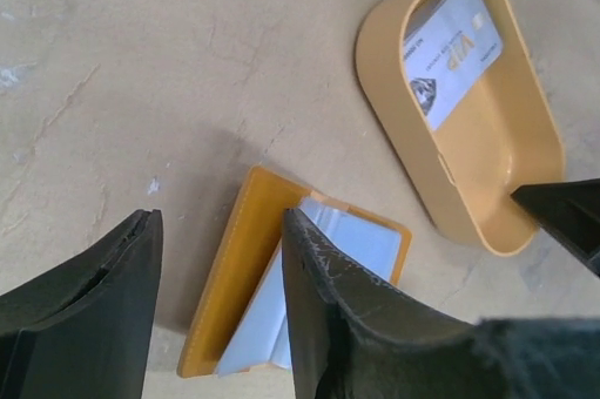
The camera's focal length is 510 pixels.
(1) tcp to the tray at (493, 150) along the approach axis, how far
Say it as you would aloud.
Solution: sixteen centimetres
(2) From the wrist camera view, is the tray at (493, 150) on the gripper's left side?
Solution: no
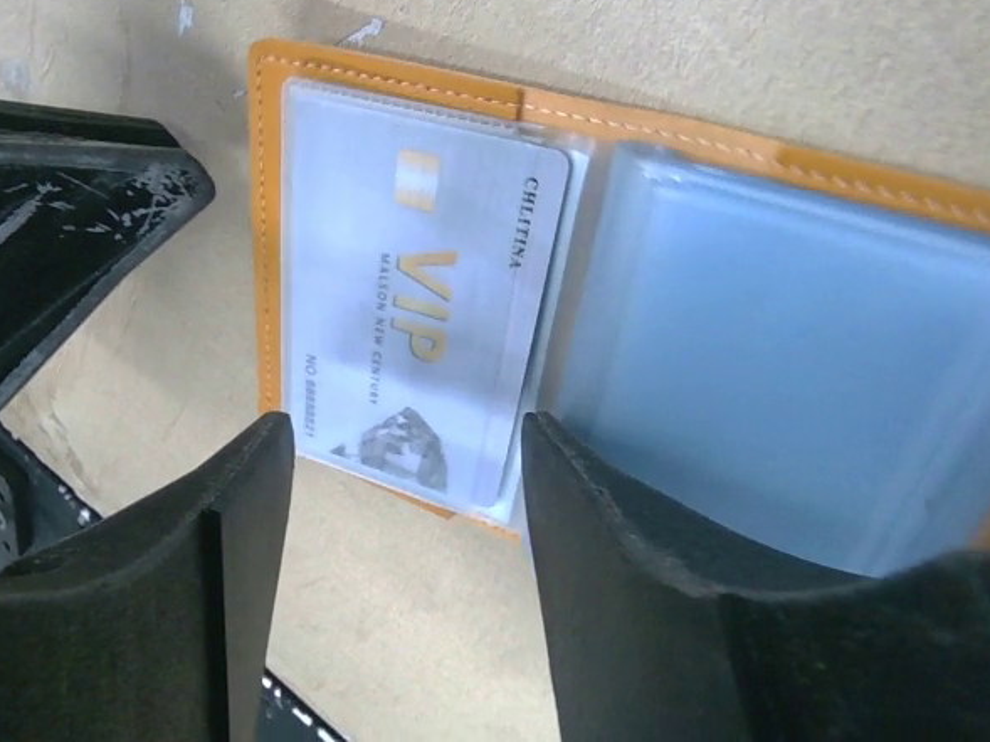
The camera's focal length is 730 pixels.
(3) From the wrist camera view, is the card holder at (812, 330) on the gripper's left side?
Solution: no
